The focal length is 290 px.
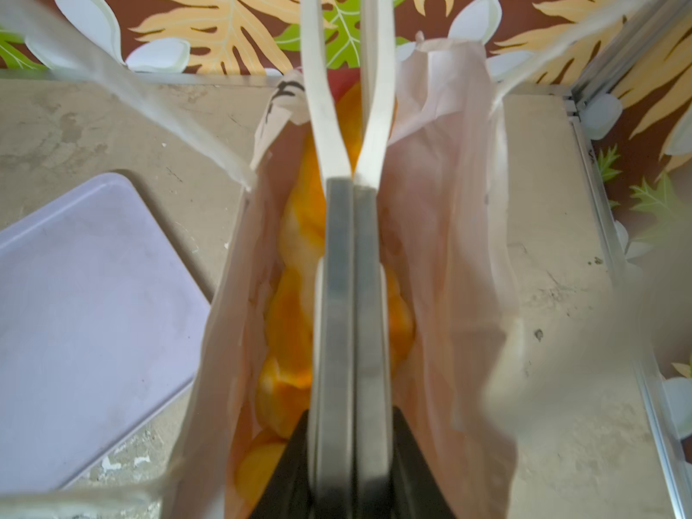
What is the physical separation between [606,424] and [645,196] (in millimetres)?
294

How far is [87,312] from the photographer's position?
0.33m

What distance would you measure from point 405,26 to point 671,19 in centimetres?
32.9

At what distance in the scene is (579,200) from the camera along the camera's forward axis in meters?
0.40

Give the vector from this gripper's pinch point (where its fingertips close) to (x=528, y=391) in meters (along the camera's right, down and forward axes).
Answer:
(0.203, 0.087, 0.228)

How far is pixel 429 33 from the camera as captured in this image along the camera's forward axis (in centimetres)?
40.1

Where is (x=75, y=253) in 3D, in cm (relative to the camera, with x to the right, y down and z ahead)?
(-31.5, -0.7, 34.4)

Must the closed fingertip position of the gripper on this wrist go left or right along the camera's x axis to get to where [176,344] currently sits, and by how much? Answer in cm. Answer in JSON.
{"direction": "left", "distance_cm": 18.7}

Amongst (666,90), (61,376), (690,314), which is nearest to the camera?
(61,376)

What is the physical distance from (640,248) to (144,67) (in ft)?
2.52

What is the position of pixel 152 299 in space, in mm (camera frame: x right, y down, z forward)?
(-219, 43, 332)

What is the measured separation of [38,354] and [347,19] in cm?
51.5

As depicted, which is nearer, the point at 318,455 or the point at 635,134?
the point at 318,455

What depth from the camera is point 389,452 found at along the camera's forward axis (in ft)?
0.22

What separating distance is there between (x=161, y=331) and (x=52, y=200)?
218 mm

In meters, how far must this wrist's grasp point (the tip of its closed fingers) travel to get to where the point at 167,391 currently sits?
0.29

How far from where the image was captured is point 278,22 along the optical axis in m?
0.39

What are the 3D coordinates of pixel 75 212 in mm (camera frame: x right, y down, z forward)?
(-329, -53, 358)

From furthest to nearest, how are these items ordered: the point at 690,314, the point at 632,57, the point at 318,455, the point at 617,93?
the point at 617,93, the point at 632,57, the point at 690,314, the point at 318,455

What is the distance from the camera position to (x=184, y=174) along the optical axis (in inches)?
15.03

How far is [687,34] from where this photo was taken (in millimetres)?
348

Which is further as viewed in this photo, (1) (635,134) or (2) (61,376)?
(1) (635,134)

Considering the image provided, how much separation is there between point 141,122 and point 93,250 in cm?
17.6

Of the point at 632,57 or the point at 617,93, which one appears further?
the point at 617,93

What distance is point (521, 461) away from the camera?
0.30 m

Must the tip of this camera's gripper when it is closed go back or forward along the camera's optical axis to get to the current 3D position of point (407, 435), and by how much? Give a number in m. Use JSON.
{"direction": "back", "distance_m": 0.017}

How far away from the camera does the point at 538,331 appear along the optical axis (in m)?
0.34
